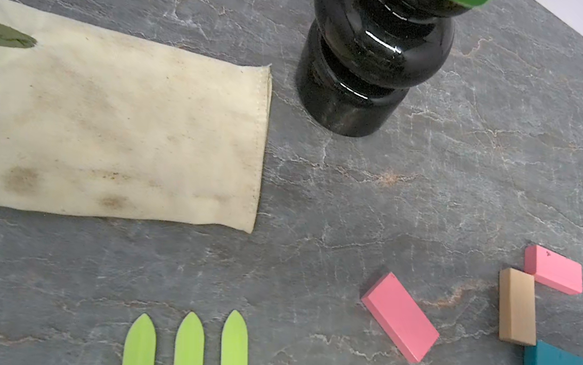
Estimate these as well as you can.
how far away is pixel (525, 290) from the camera in this shot
Report lengths in mm. Answer in a sentence. It's about 285 mm away.
Distance between pixel (542, 28) and pixel (315, 237) please
Report lengths in mm. Tell me briefly. Roughly 445 mm.
Work out how far pixel (397, 288) is from the camera's viewpoint. Report lengths in mm. Tell me briefly. 258 mm or so.
